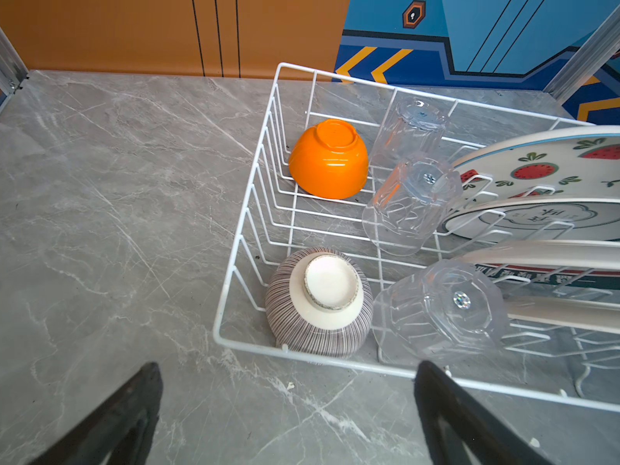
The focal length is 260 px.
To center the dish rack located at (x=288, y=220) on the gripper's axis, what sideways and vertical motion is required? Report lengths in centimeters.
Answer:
0.1 right, then 6.4 down
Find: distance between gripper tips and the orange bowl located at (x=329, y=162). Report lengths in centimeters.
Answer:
28.5
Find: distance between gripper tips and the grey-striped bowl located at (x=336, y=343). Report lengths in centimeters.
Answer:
14.8
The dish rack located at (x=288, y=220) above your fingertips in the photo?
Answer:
yes
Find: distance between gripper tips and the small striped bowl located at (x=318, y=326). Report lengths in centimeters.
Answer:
13.9
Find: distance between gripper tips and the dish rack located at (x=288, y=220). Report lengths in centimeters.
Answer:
27.1
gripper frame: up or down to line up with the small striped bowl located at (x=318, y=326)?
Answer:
down
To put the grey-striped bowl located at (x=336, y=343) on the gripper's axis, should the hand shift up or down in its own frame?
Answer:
down
